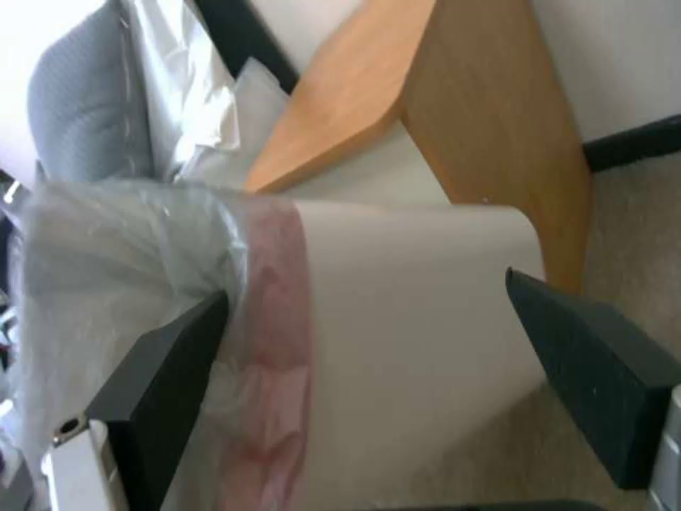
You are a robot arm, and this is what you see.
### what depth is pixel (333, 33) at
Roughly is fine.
70 centimeters.

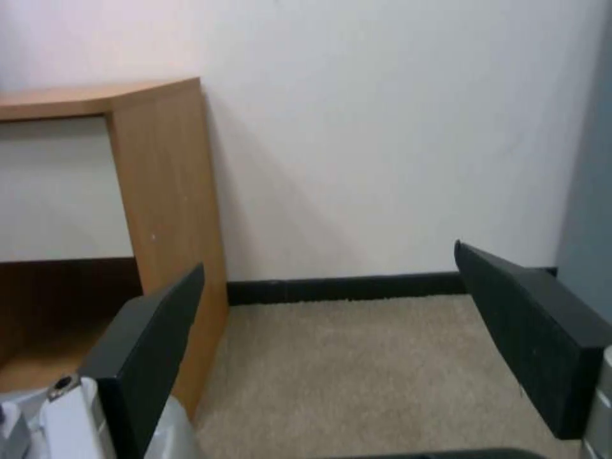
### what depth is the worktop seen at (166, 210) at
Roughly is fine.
50 centimeters.

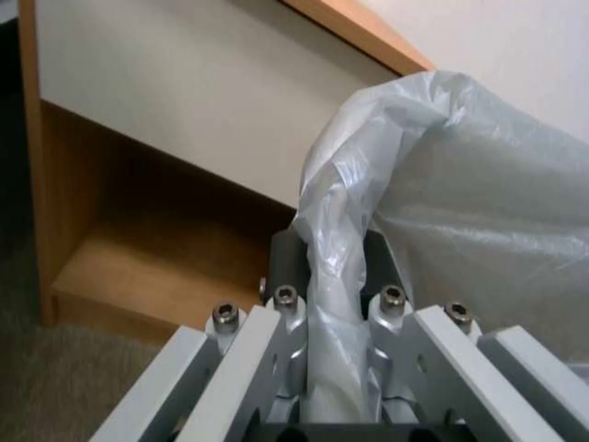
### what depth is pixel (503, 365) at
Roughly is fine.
8 centimeters.

